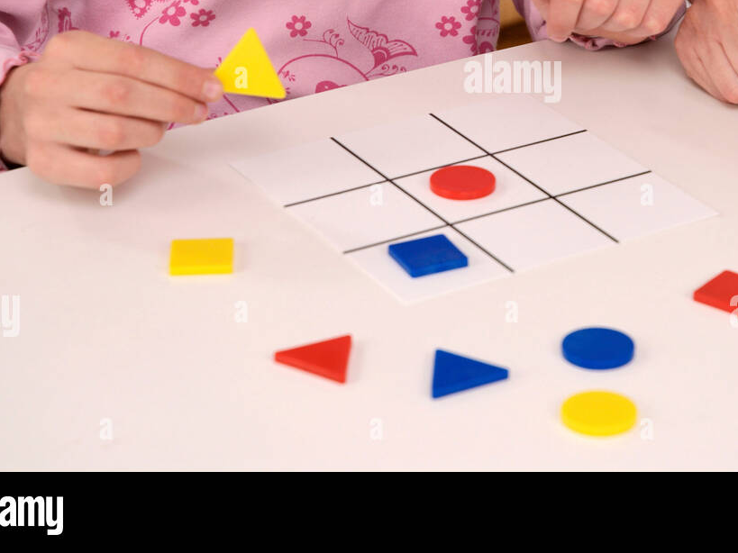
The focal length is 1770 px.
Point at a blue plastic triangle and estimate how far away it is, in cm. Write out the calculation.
Pixel: (461, 374)
Opposite edges: (432, 375), (508, 372)
Size in the image = √((508 - 432)² + (375 - 372)²) = 76 px
True size ≈ 3.6 cm
Depth = focal length · true size / size in the image = 1770 · 3.6 / 76 = 83.8 cm
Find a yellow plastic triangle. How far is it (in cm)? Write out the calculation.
Pixel: (250, 69)
Opposite edges: (232, 47), (274, 98)
Size in the image = √((274 - 232)² + (98 - 47)²) = 66 px
True size ≈ 3.9 cm
Depth = focal length · true size / size in the image = 1770 · 3.9 / 66 = 104.6 cm
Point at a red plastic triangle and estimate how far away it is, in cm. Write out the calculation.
Pixel: (320, 358)
Opposite edges: (274, 358), (349, 358)
Size in the image = 349 - 274 = 75 px
True size ≈ 3.6 cm
Depth = focal length · true size / size in the image = 1770 · 3.6 / 75 = 85.0 cm
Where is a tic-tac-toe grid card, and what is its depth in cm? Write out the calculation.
Pixel: (492, 226)
Opposite edges: (235, 167), (713, 213)
Size in the image = √((713 - 235)² + (213 - 167)²) = 480 px
True size ≈ 27.0 cm
Depth = focal length · true size / size in the image = 1770 · 27.0 / 480 = 99.6 cm
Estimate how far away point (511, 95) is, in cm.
112.4
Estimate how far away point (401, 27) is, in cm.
134.2
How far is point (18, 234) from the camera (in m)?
0.950
